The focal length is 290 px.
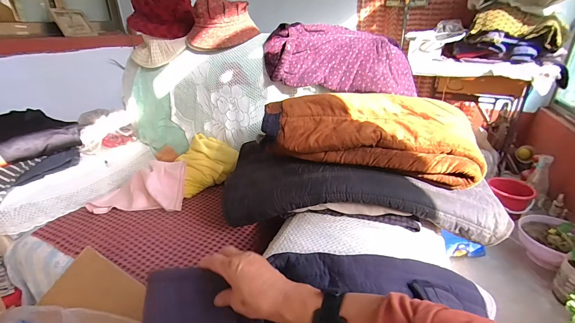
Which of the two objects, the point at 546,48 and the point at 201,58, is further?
the point at 546,48

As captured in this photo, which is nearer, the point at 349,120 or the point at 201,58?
the point at 349,120

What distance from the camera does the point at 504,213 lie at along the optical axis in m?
0.60

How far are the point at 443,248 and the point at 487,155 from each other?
3.806ft

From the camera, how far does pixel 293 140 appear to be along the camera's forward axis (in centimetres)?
62.9

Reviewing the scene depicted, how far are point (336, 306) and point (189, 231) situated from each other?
0.57 m

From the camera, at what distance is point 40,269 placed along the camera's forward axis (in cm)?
73.7

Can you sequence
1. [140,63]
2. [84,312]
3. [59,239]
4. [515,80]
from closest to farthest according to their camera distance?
[84,312]
[59,239]
[140,63]
[515,80]

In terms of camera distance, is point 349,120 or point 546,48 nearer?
point 349,120

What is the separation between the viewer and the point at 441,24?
2063mm

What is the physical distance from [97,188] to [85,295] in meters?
0.46

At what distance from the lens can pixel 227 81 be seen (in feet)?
3.15

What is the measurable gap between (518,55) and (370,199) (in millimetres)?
1750

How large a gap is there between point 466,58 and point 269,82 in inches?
61.03

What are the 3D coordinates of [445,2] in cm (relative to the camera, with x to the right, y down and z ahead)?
(122.3, -123.3, 226.1)

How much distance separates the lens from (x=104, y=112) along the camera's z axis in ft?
3.75

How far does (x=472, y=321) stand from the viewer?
0.26 m

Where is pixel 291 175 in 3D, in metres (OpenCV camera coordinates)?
(0.008, 0.031, 0.650)

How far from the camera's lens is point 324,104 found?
65.5 cm

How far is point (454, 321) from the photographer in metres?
0.27

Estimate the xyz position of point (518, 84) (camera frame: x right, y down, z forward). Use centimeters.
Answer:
(144.4, -48.1, 183.1)

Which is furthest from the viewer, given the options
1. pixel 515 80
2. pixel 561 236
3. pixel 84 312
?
pixel 515 80

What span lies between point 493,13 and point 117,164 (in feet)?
7.12
